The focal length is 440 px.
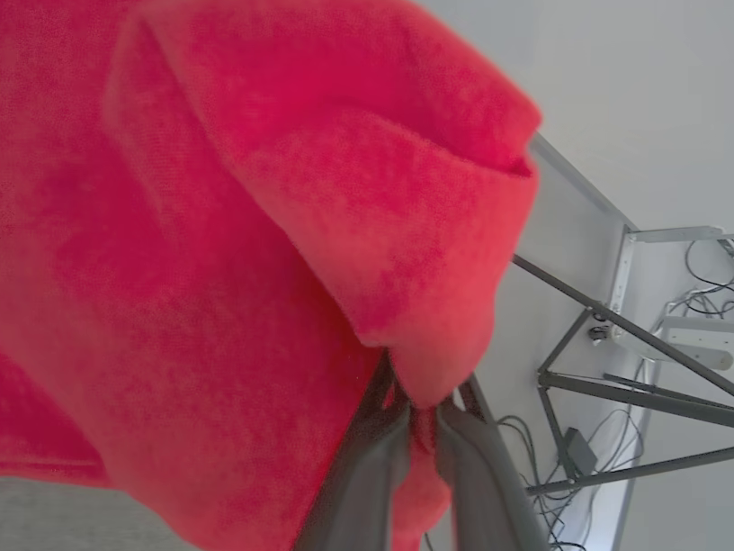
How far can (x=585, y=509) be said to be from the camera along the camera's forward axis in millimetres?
915

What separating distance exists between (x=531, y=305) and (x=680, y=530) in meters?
0.541

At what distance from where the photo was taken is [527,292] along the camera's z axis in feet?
2.684

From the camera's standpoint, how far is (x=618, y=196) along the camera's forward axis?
33.74 inches

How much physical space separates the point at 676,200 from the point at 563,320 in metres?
0.321

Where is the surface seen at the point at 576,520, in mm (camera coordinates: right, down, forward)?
(450, 530, 901)

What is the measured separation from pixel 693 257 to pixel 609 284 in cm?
43.9

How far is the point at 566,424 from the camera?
0.890m

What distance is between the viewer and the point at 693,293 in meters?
1.192

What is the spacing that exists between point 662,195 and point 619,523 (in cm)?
70.4

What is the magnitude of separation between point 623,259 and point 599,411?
0.360m

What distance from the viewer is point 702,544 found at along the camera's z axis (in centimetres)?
75.9

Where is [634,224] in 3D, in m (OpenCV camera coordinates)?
(0.611, -0.116, 0.946)

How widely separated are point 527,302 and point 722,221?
430 millimetres

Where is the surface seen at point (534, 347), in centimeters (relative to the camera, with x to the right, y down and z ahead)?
(32.8, 14.1, 83.4)

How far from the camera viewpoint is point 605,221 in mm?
980

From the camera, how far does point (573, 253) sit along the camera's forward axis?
0.908 meters

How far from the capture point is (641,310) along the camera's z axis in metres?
1.043
